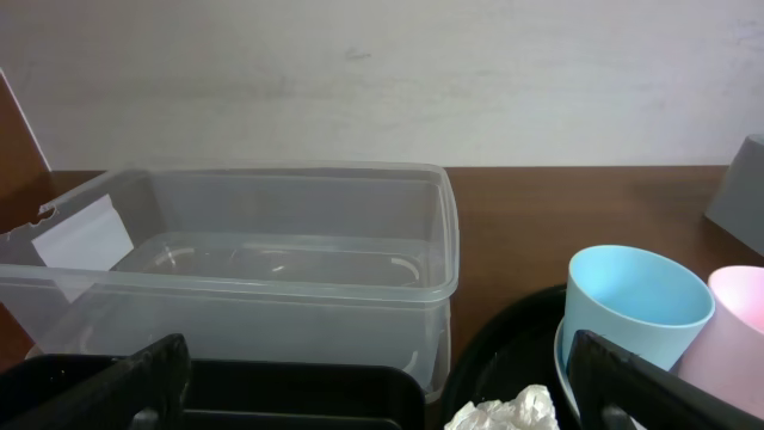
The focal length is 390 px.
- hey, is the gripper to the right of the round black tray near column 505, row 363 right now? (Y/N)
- N
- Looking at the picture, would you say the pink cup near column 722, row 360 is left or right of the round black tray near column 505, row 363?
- right
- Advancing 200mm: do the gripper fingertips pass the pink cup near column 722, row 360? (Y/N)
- Y
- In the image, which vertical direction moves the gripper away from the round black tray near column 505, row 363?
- up
